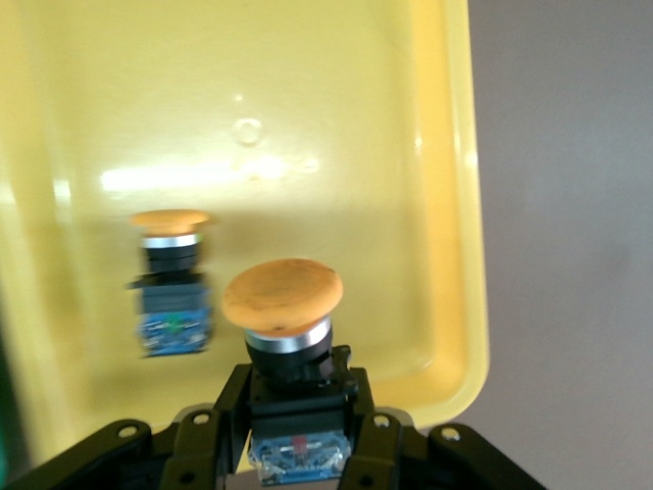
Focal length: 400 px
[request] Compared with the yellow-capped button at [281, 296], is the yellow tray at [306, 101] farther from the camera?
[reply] Yes
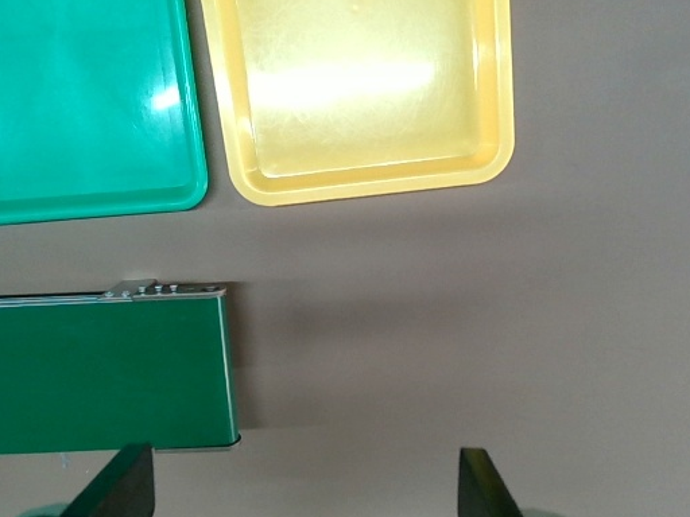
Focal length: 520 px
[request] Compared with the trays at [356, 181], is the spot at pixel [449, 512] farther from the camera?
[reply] Yes
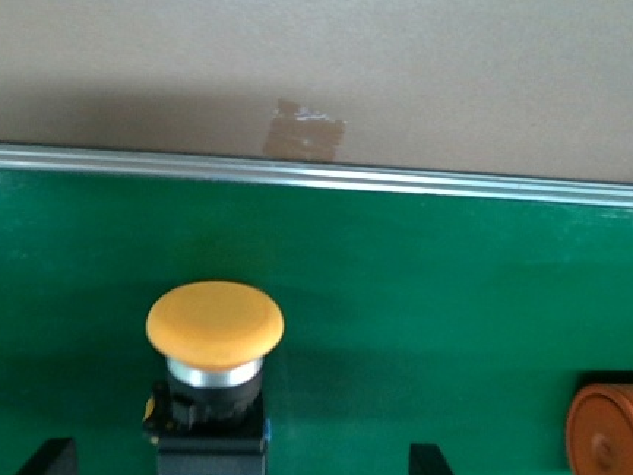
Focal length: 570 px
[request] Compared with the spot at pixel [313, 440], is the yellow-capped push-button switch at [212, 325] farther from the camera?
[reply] No
